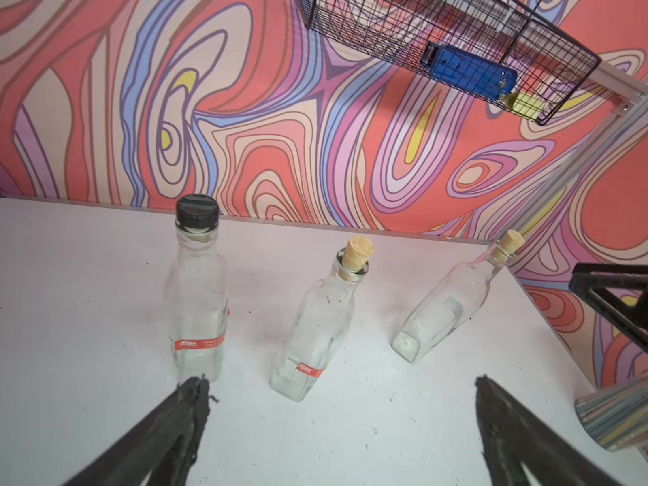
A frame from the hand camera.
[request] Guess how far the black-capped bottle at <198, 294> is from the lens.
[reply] Roughly 24.5 cm
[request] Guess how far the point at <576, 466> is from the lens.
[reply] Roughly 5.8 cm
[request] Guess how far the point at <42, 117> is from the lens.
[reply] Roughly 42.5 cm
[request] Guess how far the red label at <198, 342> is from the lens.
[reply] Roughly 28.7 cm
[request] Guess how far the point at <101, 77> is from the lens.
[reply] Roughly 40.6 cm
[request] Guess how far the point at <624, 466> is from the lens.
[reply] Roughly 46.7 cm
